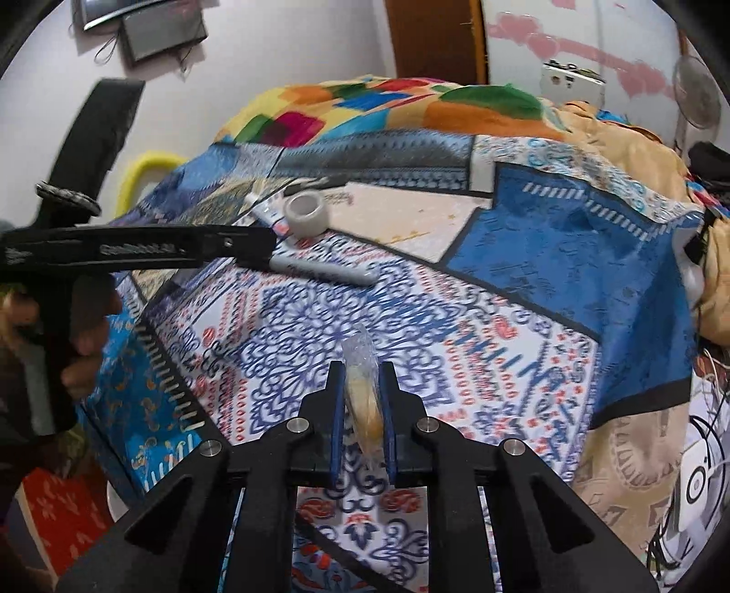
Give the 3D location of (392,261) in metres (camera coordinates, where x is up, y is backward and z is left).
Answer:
(0.029, -0.201, -0.026)

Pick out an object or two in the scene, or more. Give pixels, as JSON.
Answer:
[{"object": "crumpled clear wrapper", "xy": [363, 392]}]

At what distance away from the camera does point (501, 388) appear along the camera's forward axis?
12.8cm

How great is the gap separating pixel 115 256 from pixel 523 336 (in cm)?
21.1

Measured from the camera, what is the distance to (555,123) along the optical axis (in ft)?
0.918

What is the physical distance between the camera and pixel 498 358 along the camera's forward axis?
0.456 ft

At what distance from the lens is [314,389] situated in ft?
0.488

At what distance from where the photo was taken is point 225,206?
0.337 metres

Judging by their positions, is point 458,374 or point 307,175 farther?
point 307,175

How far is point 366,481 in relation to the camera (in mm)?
112

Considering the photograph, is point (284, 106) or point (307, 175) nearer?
point (307, 175)

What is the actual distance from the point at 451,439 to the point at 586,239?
24.4 centimetres

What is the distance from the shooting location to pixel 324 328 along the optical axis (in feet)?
0.571

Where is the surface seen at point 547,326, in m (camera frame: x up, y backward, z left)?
(-0.015, -0.144, -0.118)

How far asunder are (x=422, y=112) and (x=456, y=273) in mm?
267

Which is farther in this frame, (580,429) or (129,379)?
(129,379)

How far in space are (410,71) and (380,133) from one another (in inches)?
100.75

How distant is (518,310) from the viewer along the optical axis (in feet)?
0.509
